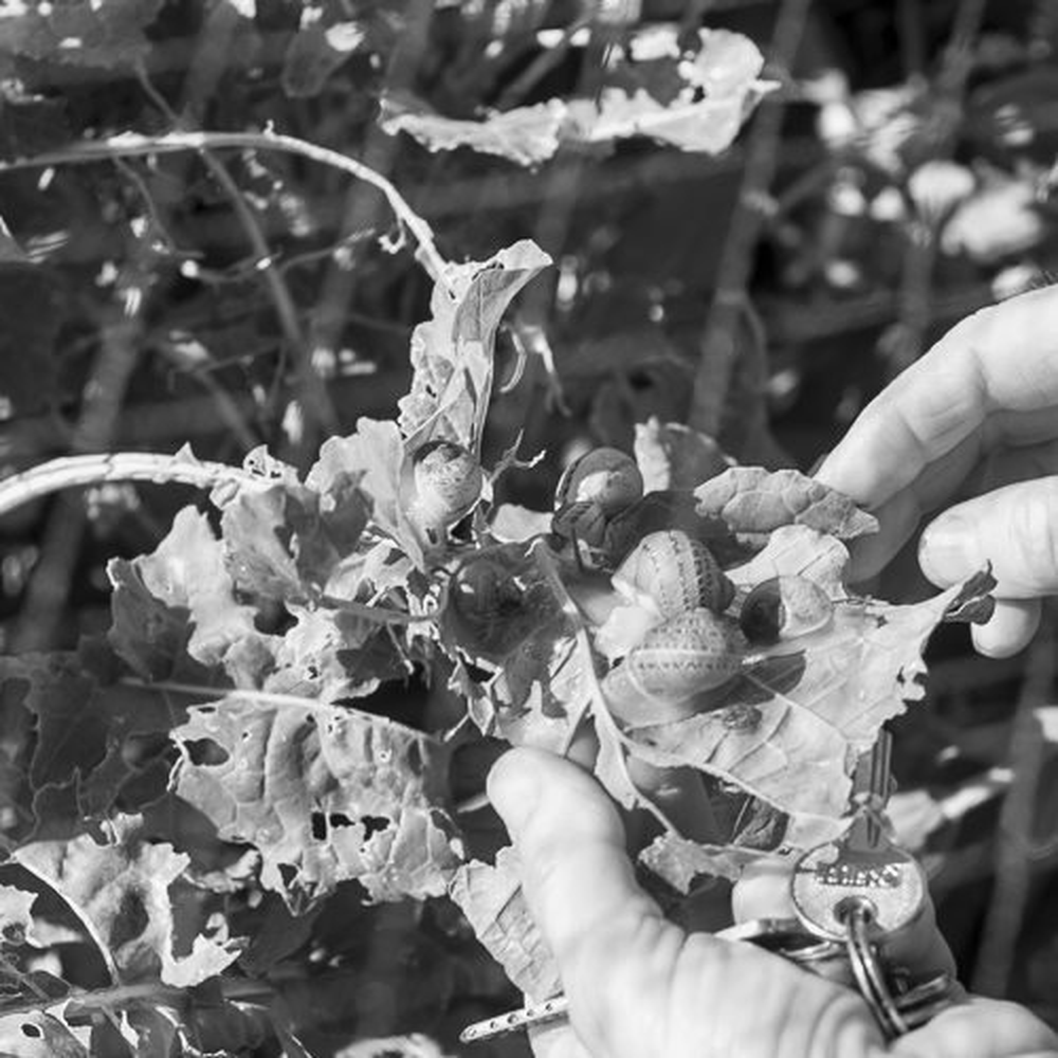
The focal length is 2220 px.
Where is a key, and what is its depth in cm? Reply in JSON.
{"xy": [862, 866], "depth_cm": 45.3}
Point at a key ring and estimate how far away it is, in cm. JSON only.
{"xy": [870, 972], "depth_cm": 43.1}
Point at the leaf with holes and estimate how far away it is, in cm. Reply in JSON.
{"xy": [807, 712], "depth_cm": 45.8}
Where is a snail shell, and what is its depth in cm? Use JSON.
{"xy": [673, 667], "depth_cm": 44.6}
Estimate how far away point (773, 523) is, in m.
0.496
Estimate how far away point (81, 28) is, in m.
0.552
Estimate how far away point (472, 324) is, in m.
0.474
